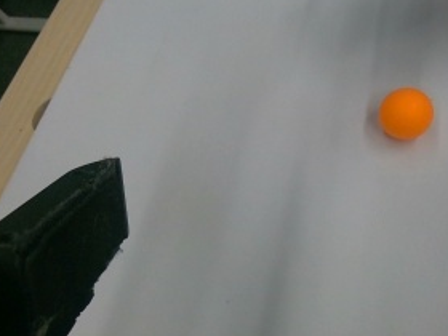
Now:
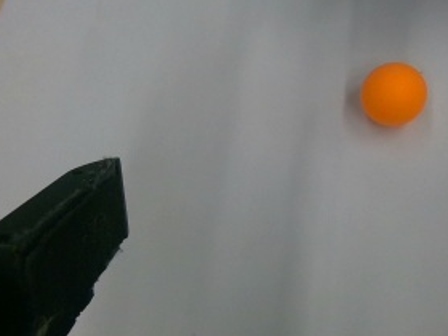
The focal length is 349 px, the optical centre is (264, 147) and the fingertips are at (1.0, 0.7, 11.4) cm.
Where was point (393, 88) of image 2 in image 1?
[405, 107]
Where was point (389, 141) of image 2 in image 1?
[402, 153]
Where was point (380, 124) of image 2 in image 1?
[394, 137]
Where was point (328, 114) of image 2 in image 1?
[351, 129]
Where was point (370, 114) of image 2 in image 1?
[386, 129]
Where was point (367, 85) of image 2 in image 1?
[384, 105]
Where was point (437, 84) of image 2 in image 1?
[445, 107]
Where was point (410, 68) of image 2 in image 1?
[421, 92]
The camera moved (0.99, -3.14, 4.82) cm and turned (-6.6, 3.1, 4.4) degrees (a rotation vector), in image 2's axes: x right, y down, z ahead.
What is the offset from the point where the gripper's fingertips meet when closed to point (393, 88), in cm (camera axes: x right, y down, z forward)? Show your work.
Match in image 1: (405, 107)
Lens distortion: small
Corrected for the turn = (405, 107) rotated by (6.6, -3.1, -4.4) degrees = (381, 57)
Disparity in y = 57 - 88 = -31 px
Pixels from centre = 57 - 147 = -90 px
Depth = (focal length × move down - pixels from centre × move ahead) / disparity = (349 × (-3.14) - (-90) × 4.82) / (-31) = (-1095.86 - (-433.8)) / (-31) = -662.06 / (-31) = 21.4 cm
Right of the camera = (x - centre x) × depth / focal length = (393 - 264) × 21.4 / 349 = 7.9 cm
Down from the camera = (y - centre y) × depth / focal length = (88 - 147) × 21.4 / 349 = -3.6 cm
Offset = (right, down, depth) - fingertips = (7.9, -3.6, 21.4) - (1.0, 0.7, 11.4) = (6.9, -4.3, 10.0) cm
Between the fingers? no
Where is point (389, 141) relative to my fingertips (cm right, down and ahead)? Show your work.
Match in image 1: (402, 153)
Lens distortion: small
Corrected for the turn = (402, 153) rotated by (6.6, -3.1, -4.4) degrees = (380, 103)
Disparity in y = 103 - 141 = -38 px
Pixels from centre = 103 - 147 = -44 px
Depth = (focal length × move down - pixels from centre × move ahead) / disparity = (349 × (-3.14) - (-44) × 4.82) / (-38) = (-1095.86 - (-212.08)) / (-38) = -883.78 / (-38) = 23.3 cm
Right of the camera = (x - centre x) × depth / focal length = (389 - 264) × 23.3 / 349 = 8.3 cm
Down from the camera = (y - centre y) × depth / focal length = (141 - 147) × 23.3 / 349 = -0.4 cm
Offset = (right, down, depth) - fingertips = (8.3, -0.4, 23.3) - (1.0, 0.7, 11.4) = (7.3, -1.1, 11.9) cm
Between the fingers? no
